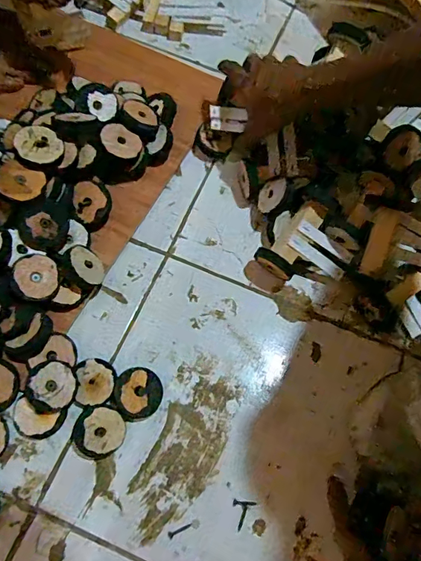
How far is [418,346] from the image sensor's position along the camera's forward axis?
50.4 centimetres

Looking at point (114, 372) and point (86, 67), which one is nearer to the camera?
point (114, 372)

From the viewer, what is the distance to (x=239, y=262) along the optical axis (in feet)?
1.742

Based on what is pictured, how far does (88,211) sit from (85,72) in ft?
0.825

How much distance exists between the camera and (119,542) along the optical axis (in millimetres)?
419

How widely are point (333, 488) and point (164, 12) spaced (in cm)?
67.3

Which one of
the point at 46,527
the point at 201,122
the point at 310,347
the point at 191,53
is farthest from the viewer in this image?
the point at 191,53

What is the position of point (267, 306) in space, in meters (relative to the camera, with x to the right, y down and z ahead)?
(0.068, 0.031, 0.515)

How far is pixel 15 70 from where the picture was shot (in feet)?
1.920

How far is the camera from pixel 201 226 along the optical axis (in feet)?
1.805

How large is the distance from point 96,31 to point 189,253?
1.170 ft

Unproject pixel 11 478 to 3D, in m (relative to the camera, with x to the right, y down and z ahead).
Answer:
(-0.197, 0.196, 0.429)

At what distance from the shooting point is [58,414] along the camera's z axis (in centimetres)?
45.0

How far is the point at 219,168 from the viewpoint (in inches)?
22.63

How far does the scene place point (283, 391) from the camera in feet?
1.576

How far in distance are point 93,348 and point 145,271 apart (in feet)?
0.357

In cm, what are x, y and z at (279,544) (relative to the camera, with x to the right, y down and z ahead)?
(6.8, 26.0, 42.5)

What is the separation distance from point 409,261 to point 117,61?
0.485 metres

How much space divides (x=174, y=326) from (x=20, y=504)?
0.232 m

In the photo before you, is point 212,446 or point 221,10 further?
point 221,10

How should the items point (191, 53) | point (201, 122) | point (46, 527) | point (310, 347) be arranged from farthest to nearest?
1. point (191, 53)
2. point (201, 122)
3. point (310, 347)
4. point (46, 527)

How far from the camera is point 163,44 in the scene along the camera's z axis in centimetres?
64.8
